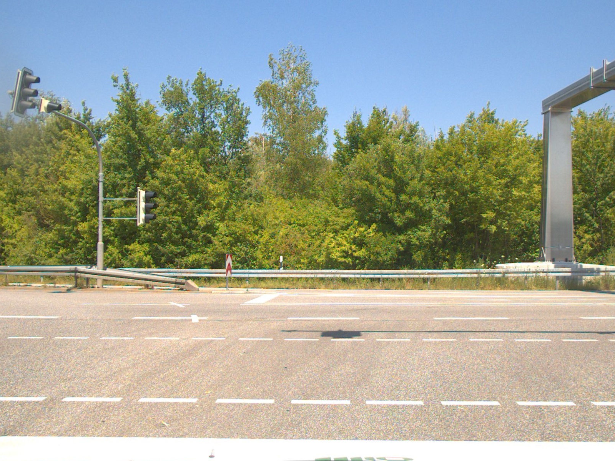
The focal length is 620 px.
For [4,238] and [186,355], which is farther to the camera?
[4,238]

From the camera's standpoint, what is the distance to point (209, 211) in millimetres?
30463

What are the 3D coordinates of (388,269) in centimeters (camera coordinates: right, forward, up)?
(336, 2587, -156)

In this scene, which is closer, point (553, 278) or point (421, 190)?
point (553, 278)

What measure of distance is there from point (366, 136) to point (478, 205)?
24.5 feet

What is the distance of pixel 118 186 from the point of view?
3293 cm

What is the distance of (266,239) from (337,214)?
4.13 meters

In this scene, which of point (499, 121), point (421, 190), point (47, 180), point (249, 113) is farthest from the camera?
point (47, 180)

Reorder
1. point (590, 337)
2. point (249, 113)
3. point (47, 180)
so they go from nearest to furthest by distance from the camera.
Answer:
point (590, 337), point (249, 113), point (47, 180)

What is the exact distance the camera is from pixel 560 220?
27379 millimetres

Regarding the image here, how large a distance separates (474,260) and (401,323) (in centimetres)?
1960

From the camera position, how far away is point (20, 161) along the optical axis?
4048cm

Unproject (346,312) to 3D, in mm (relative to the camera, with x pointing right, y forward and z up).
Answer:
(835, 13442, -1698)

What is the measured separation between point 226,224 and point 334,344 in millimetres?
23060

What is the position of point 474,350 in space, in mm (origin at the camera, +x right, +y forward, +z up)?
(2200, 8087, -1502)

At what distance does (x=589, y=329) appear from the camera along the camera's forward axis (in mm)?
10134

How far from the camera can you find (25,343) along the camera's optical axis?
9.00 metres

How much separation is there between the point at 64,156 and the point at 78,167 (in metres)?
4.43

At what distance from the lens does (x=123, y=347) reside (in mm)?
8624

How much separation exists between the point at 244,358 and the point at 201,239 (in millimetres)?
22938

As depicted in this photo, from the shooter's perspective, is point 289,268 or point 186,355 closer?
point 186,355

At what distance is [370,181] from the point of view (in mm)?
28975

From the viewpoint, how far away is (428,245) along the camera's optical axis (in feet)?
93.2
